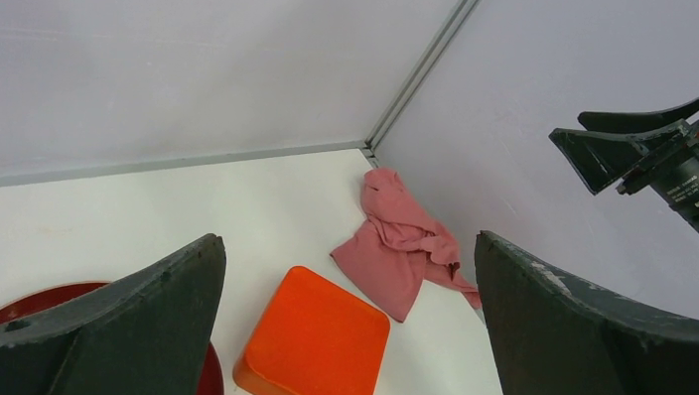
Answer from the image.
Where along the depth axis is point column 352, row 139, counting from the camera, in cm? I'd estimate 108.8 centimetres.
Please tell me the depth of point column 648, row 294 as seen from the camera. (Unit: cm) It's roughly 72.6 centimetres from the lens.
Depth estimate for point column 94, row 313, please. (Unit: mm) That's 82 millimetres.
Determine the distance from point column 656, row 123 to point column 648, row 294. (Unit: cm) I'd say 39.9 centimetres.
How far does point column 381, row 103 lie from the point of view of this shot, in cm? Close to 102.3 centimetres.
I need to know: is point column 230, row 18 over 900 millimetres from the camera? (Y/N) N.
